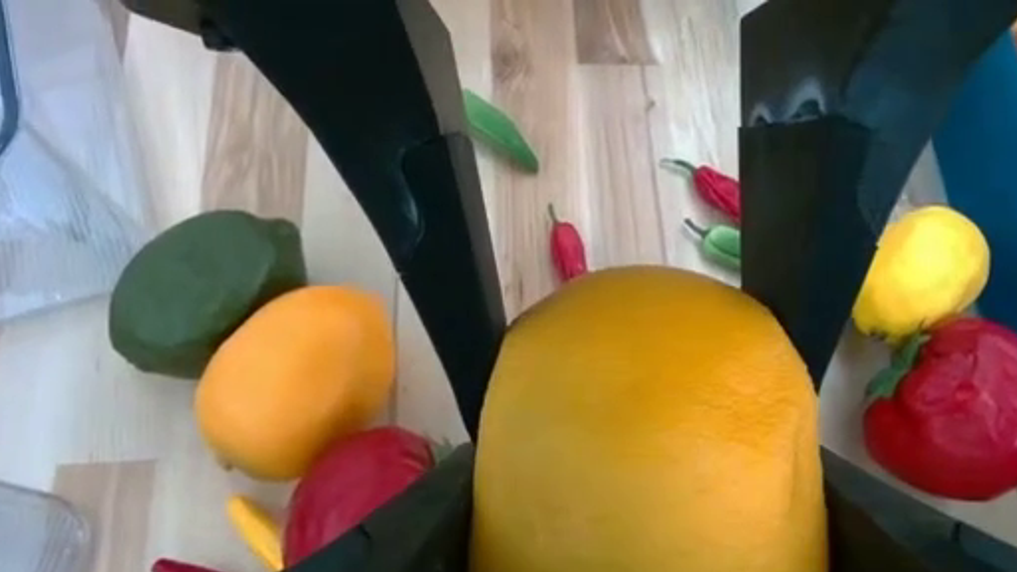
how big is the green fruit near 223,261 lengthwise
75 millimetres
